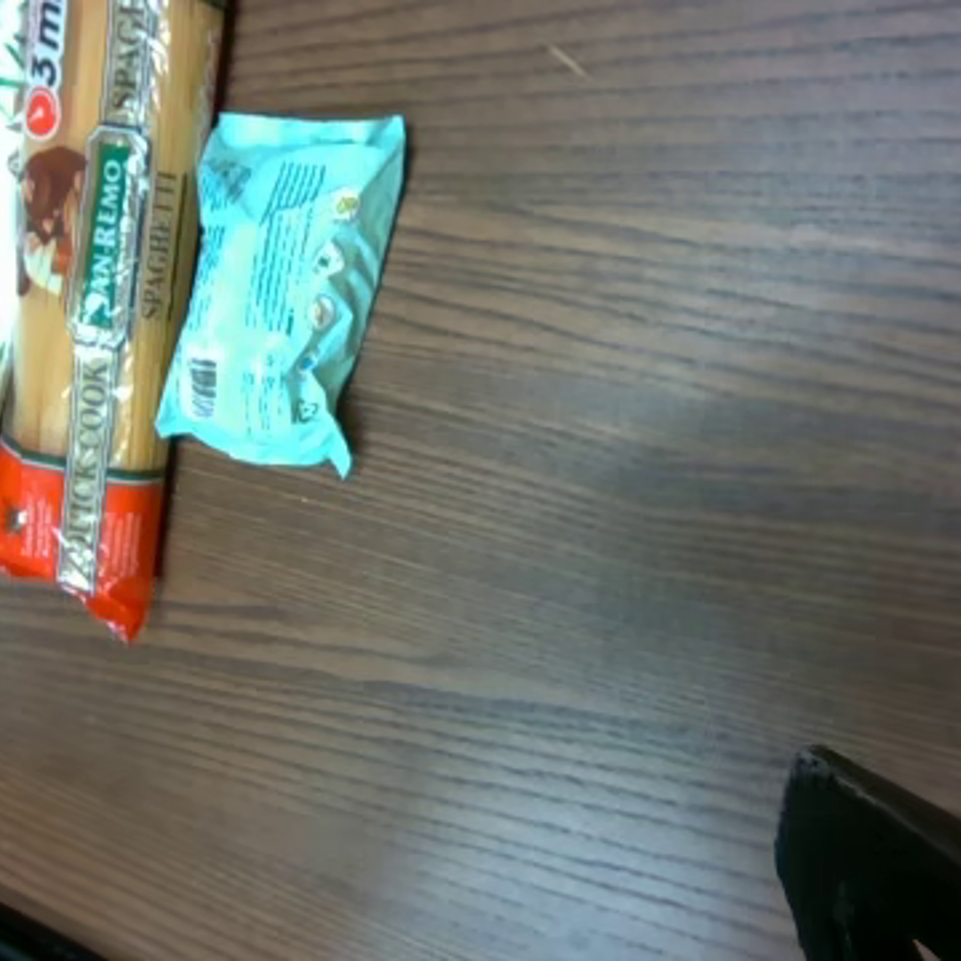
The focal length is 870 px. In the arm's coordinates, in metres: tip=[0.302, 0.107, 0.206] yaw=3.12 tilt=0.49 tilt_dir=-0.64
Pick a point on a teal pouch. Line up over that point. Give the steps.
Teal pouch: pixel (300, 177)
Going straight down, the gripper lands at: (618, 491)
Gap right in the image ≈ -0.108 m
Gap up in the image ≈ 0.106 m
Image right, in the arm's axes = (cos(yaw), sin(yaw)) = (cos(3.12), sin(3.12)) = (-1.000, 0.022)
Image up, in the arm's axes = (-sin(yaw), cos(yaw)) = (-0.022, -1.000)
Move = gap right × image right + gap up × image up = -0.108 × (-1.000, 0.022) + 0.106 × (-0.022, -1.000) = (0.106, -0.108) m
Goal = tip + move = (0.302, 0.107) + (0.106, -0.108) = (0.408, -0.001) m
Distance to move = √(0.106² + (-0.108)²) = 0.151 m
Lined up before the move (within 0.02 m)? 0.151 ≥ 0.02, so no
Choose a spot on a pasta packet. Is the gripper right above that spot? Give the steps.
Pasta packet: pixel (124, 54)
Going straight down, the gripper lands at: (618, 491)
Gap right in the image ≈ -0.175 m
Gap up in the image ≈ 0.152 m
Image right, in the arm's axes = (cos(yaw), sin(yaw)) = (cos(3.12), sin(3.12)) = (-1.000, 0.022)
Image up, in the arm's axes = (-sin(yaw), cos(yaw)) = (-0.022, -1.000)
Move = gap right × image right + gap up × image up = -0.175 × (-1.000, 0.022) + 0.152 × (-0.022, -1.000) = (0.172, -0.156) m
Goal = tip + move = (0.302, 0.107) + (0.172, -0.156) = (0.474, -0.049) m
Distance to move = √(0.172² + (-0.156)²) = 0.232 m
Lined up (within 0.02 m)? 0.232 ≥ 0.02, so no
